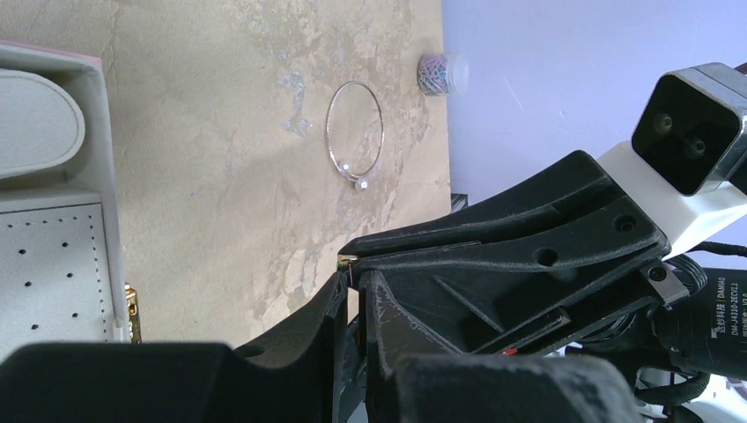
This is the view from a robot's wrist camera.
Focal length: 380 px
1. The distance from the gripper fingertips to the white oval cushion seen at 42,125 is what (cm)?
Around 12.1 centimeters
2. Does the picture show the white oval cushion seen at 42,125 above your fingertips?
Yes
